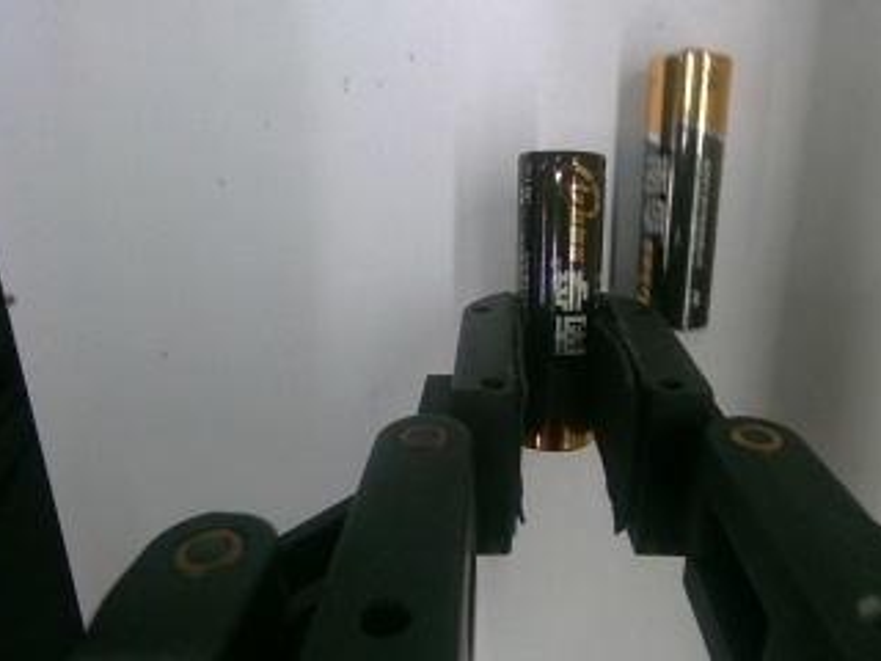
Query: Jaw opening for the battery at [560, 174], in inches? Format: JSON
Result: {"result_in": 0.5}
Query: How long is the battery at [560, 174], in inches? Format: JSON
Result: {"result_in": 1.8}
